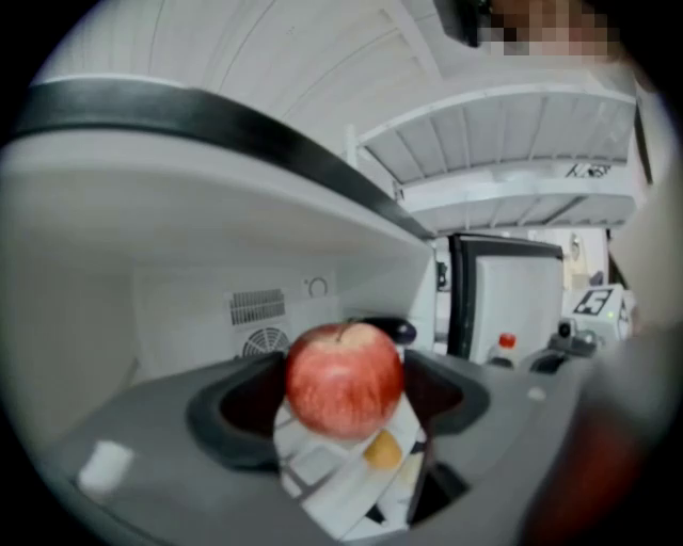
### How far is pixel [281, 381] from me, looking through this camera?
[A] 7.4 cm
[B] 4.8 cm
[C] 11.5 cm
A

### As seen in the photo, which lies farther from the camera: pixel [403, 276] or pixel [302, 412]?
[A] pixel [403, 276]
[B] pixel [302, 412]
A

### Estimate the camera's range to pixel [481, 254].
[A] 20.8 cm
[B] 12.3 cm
A

